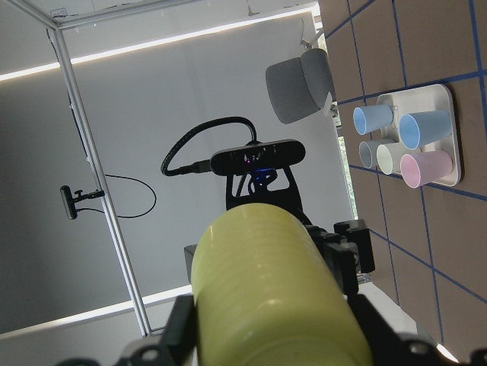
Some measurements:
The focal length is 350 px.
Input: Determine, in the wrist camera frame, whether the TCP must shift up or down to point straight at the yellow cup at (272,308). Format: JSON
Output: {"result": "up"}
